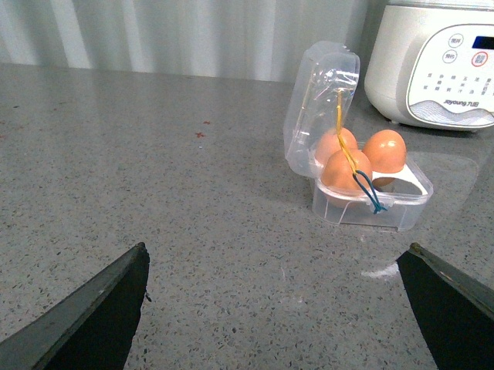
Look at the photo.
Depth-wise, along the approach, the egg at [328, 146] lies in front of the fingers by one hundred eighty millimetres.
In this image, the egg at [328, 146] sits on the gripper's right.
